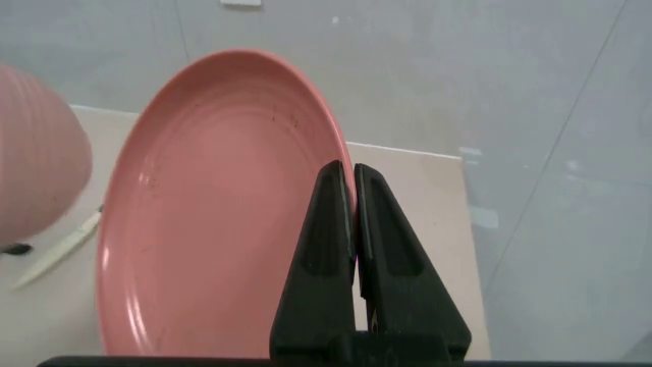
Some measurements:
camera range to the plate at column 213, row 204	181 millimetres
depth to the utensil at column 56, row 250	516 millimetres
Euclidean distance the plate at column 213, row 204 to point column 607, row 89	689 millimetres
